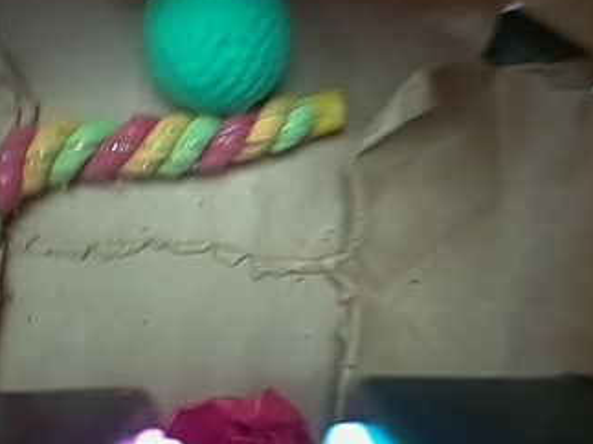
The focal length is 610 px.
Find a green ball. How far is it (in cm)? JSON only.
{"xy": [217, 15], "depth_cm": 15.8}
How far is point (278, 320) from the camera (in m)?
0.191
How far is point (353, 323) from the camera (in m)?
0.191
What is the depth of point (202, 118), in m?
0.178
